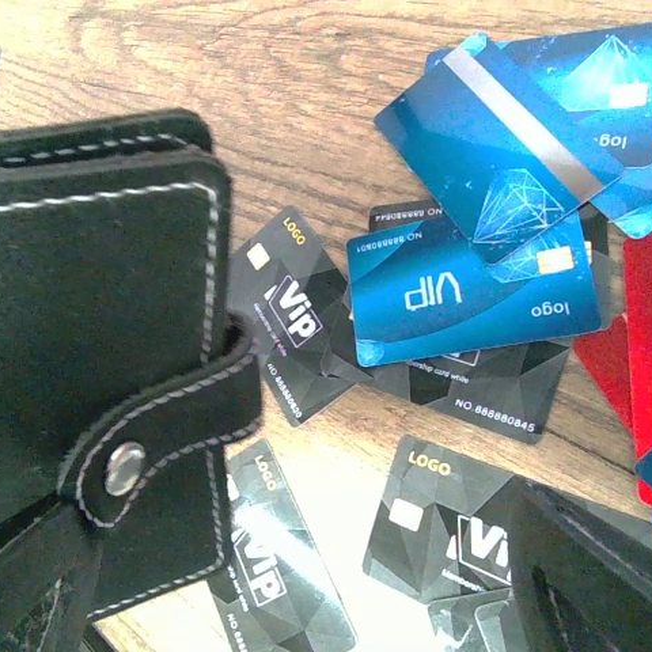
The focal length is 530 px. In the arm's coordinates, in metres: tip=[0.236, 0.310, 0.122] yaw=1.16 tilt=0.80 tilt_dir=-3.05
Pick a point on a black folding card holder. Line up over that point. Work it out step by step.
Black folding card holder: at (60, 372)
Spot straight below the gripper: (438, 488)
Error right in the image ≈ -0.016 m
Error up in the image ≈ 0.021 m
Image right, in the arm's axes = (cos(yaw), sin(yaw)) = (cos(1.16), sin(1.16)) = (0.399, 0.917)
Image up, in the arm's axes = (-sin(yaw), cos(yaw)) = (-0.917, 0.399)
Move = error right * image right + error up * image up = -0.016 * (0.399, 0.917) + 0.021 * (-0.917, 0.399) = (-0.026, -0.006) m
Goal = tip + move = (0.236, 0.310) + (-0.026, -0.006) = (0.210, 0.304) m
Length of the move = sqrt((-0.026)^2 + (-0.006)^2) = 0.027 m
Lined up already (within 0.02 m)? 0.027 >= 0.02, so no
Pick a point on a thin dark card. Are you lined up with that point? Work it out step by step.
Thin dark card: at (287, 284)
Spot straight below the gripper: (438, 488)
Error right in the image ≈ -0.060 m
Error up in the image ≈ 0.084 m
Image right, in the arm's axes = (cos(yaw), sin(yaw)) = (cos(1.16), sin(1.16)) = (0.399, 0.917)
Image up, in the arm's axes = (-sin(yaw), cos(yaw)) = (-0.917, 0.399)
Move = error right * image right + error up * image up = -0.060 * (0.399, 0.917) + 0.084 * (-0.917, 0.399) = (-0.101, -0.022) m
Goal = tip + move = (0.236, 0.310) + (-0.101, -0.022) = (0.135, 0.288) m
Length of the move = sqrt((-0.101)^2 + (-0.022)^2) = 0.103 m
Lined up (within 0.02 m)? 0.103 >= 0.02, so no
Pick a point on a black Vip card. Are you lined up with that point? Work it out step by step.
Black Vip card: at (275, 596)
Spot straight below the gripper: (438, 488)
Error right in the image ≈ -0.067 m
Error up in the image ≈ -0.043 m
Image right, in the arm's axes = (cos(yaw), sin(yaw)) = (cos(1.16), sin(1.16)) = (0.399, 0.917)
Image up, in the arm's axes = (-sin(yaw), cos(yaw)) = (-0.917, 0.399)
Move = error right * image right + error up * image up = -0.067 * (0.399, 0.917) + (-0.043) * (-0.917, 0.399) = (0.013, -0.079) m
Goal = tip + move = (0.236, 0.310) + (0.013, -0.079) = (0.249, 0.231) m
Length of the move = sqrt(0.013^2 + (-0.079)^2) = 0.080 m
Lined up (within 0.02 m)? 0.080 >= 0.02, so no
